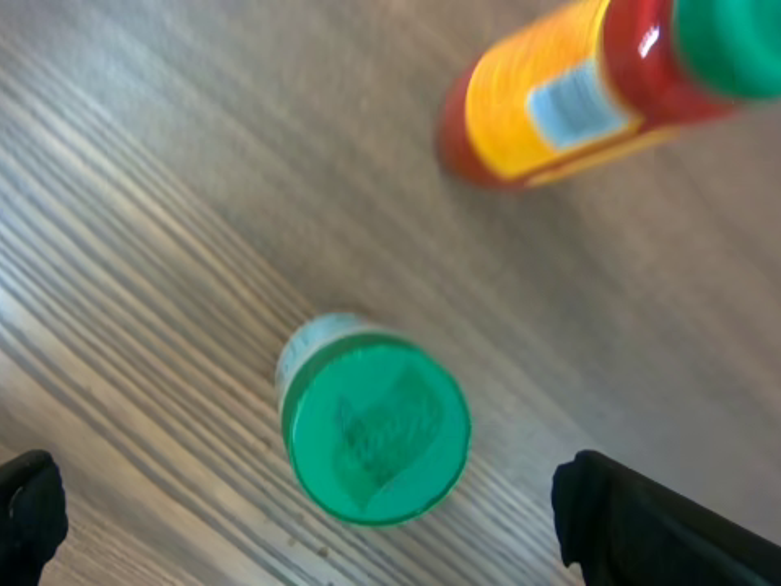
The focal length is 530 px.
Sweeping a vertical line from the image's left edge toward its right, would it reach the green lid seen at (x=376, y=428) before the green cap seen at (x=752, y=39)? yes
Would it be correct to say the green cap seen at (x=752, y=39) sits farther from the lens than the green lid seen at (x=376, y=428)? no
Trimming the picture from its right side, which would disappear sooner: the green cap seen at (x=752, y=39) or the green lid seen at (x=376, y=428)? the green cap
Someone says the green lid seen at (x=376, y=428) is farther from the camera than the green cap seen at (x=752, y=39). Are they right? yes
